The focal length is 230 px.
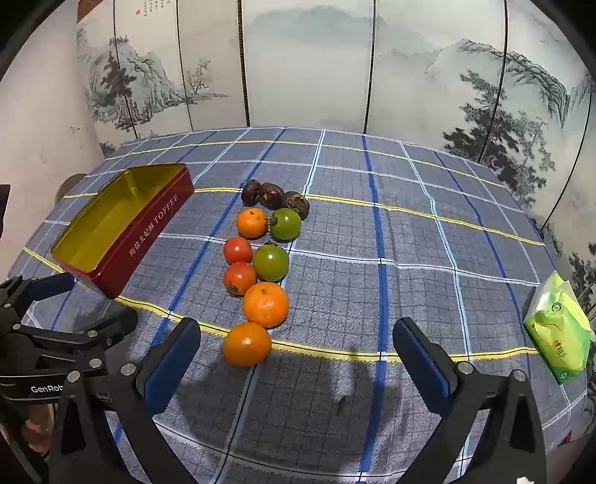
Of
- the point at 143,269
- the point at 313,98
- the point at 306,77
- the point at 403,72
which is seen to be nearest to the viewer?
the point at 143,269

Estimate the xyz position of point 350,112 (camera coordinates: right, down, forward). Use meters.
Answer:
(0.216, -0.554, 0.762)

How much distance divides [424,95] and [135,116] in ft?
5.321

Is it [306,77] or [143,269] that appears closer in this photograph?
[143,269]

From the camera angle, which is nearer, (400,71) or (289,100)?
(400,71)

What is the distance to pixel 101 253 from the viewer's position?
26.1 cm

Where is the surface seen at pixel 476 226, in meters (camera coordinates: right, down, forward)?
(0.302, -0.044, 0.294)

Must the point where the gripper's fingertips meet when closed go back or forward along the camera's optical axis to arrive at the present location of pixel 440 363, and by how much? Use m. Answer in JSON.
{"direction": "back", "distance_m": 0.066}

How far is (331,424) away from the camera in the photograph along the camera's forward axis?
140 millimetres

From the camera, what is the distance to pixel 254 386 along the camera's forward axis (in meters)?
0.162

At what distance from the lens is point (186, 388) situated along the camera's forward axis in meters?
0.156

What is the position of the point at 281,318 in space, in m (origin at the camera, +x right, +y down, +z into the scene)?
(-0.012, 0.055, 0.186)

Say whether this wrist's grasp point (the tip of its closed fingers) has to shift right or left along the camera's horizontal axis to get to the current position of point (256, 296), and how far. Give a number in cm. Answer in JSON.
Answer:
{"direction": "left", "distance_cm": 3.4}

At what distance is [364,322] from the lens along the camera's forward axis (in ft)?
0.659

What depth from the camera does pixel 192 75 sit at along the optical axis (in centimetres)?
81.8

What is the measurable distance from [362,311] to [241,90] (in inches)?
38.25

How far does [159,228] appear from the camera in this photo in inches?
11.14

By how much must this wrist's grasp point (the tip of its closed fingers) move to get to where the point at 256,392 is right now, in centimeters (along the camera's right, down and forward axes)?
(-3.3, 7.7, 2.9)

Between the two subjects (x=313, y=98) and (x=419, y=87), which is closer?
(x=419, y=87)

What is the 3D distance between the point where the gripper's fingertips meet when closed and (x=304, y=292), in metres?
0.094

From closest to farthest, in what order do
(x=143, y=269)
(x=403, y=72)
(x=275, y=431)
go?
(x=275, y=431) < (x=143, y=269) < (x=403, y=72)

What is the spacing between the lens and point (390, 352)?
177 millimetres

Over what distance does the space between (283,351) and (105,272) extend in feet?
0.699

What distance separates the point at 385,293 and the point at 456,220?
20.9 centimetres

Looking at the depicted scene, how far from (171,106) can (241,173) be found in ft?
3.713

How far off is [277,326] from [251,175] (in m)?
0.277

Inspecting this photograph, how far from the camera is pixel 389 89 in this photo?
64.0 centimetres
